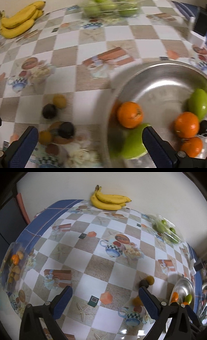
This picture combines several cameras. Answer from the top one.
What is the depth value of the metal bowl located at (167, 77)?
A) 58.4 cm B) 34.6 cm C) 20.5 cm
C
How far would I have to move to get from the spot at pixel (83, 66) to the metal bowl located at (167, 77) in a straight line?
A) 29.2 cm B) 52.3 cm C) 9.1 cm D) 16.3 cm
D
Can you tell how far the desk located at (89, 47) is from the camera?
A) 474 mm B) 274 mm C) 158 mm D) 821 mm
B
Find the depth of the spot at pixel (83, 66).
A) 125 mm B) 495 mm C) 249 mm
C
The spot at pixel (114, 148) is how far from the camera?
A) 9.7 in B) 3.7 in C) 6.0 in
C
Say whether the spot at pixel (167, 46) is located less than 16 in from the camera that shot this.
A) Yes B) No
A
